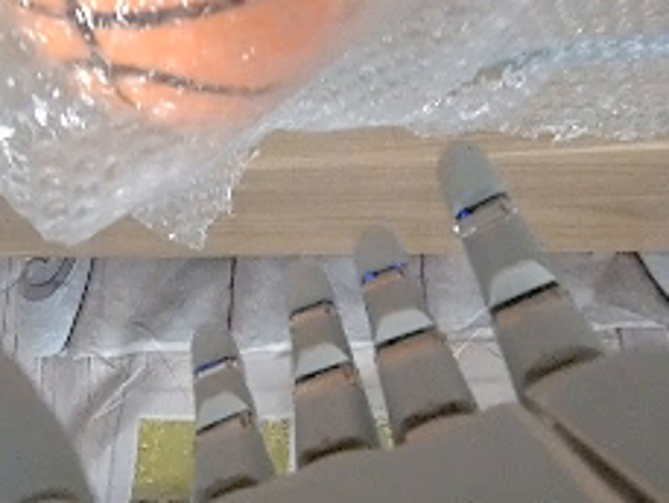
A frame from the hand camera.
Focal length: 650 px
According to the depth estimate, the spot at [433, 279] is 0.587 m from the camera.
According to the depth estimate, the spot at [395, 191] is 0.491 m from the camera.
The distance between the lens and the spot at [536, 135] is 0.417 m.
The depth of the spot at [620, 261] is 0.574 m.
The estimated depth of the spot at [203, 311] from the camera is 0.622 m.
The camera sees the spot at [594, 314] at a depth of 0.552 m.
